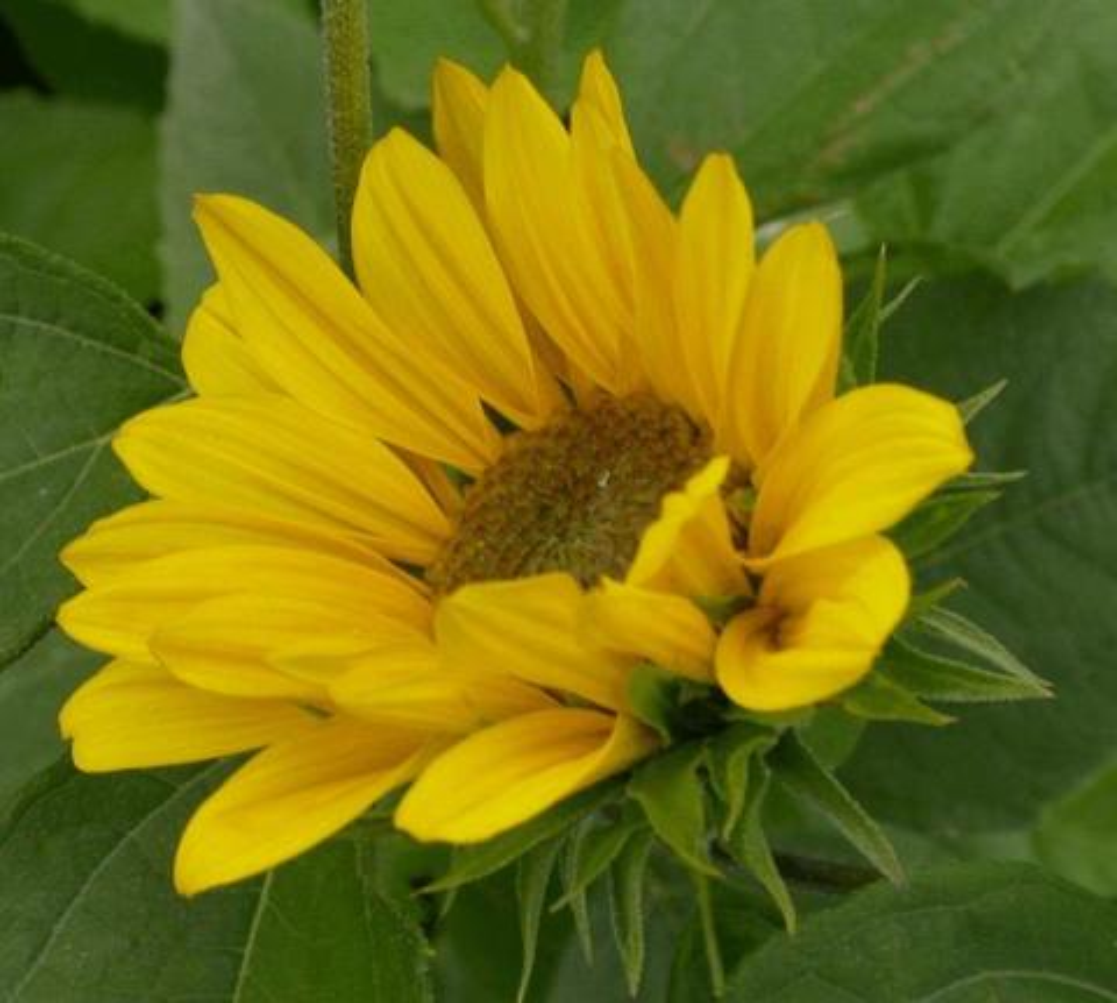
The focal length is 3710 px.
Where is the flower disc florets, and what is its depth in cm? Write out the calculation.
Position in the image: (573, 494)
Opposite edges: (429, 580), (694, 424)
Apparent size = sqrt((694 - 429)**2 + (580 - 424)**2) = 308 px
Real size ~ 4.2 cm
Distance from the camera = focal length * real size / apparent size = 3710 * 4.2 / 308 = 50.6 cm
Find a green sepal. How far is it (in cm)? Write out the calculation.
Position in the image: (522, 838)
Opposite edges: (424, 890), (620, 785)
Apparent size = sqrt((620 - 424)**2 + (890 - 785)**2) = 222 px
Real size ~ 2.7 cm
Distance from the camera = focal length * real size / apparent size = 3710 * 2.7 / 222 = 45.1 cm
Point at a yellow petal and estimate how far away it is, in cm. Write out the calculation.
Position in the image: (231, 575)
Opposite edges: (59, 613), (422, 594)
Apparent size = sqrt((422 - 59)**2 + (613 - 594)**2) = 363 px
Real size ~ 4.6 cm
Distance from the camera = focal length * real size / apparent size = 3710 * 4.6 / 363 = 47.0 cm
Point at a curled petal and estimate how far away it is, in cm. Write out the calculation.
Position in the image: (517, 771)
Opposite edges: (396, 820), (641, 724)
Apparent size = sqrt((641 - 396)**2 + (820 - 724)**2) = 263 px
Real size ~ 3.1 cm
Distance from the camera = focal length * real size / apparent size = 3710 * 3.1 / 263 = 43.7 cm
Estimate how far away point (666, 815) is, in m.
0.44
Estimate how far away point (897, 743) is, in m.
0.59
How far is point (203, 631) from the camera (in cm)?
45.5
